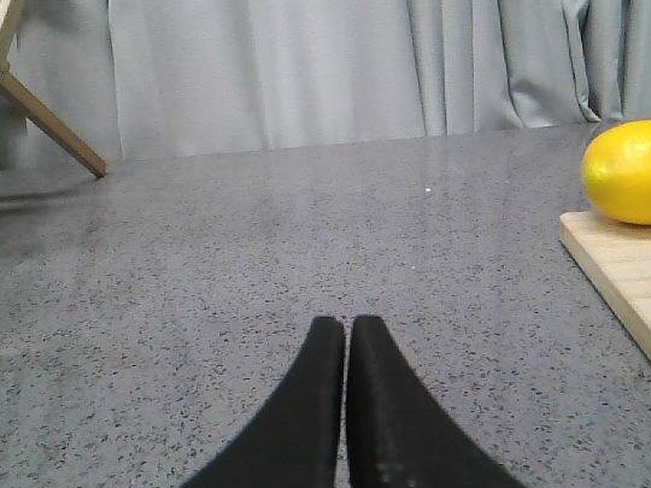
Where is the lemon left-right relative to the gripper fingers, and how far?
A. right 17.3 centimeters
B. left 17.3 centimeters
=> A
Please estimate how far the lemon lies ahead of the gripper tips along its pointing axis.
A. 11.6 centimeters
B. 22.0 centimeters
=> B
